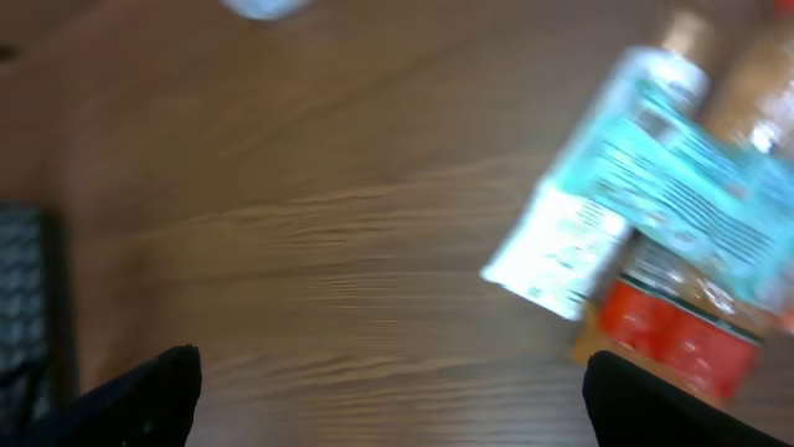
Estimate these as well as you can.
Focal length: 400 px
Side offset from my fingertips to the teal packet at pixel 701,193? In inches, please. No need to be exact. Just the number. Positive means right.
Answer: 7
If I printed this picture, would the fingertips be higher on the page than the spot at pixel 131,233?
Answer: no
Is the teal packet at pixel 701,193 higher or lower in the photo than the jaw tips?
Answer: higher
